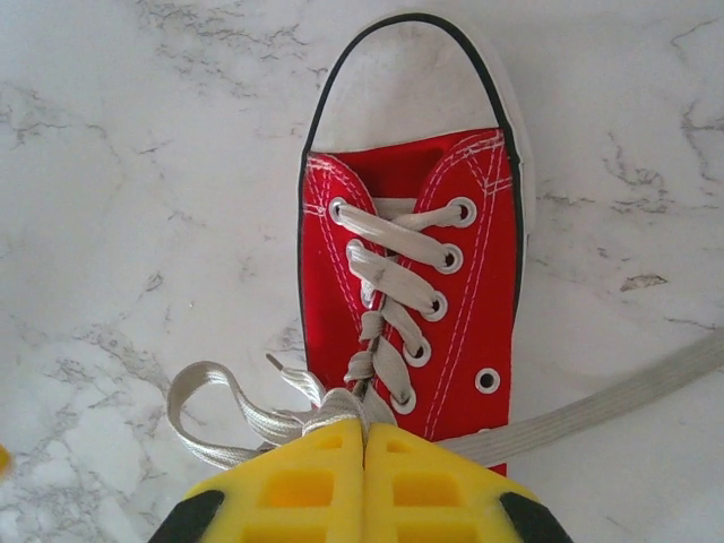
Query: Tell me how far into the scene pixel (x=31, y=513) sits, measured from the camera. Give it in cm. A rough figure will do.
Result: Around 27 cm.
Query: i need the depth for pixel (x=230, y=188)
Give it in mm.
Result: Around 220 mm.
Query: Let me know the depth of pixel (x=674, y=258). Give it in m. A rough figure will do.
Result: Around 0.16 m.
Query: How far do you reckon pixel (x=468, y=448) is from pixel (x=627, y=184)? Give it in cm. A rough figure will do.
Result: Around 11 cm.
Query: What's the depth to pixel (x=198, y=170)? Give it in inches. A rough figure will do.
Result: Around 9 in.
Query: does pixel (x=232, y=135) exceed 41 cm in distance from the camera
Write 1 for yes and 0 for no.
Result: 0
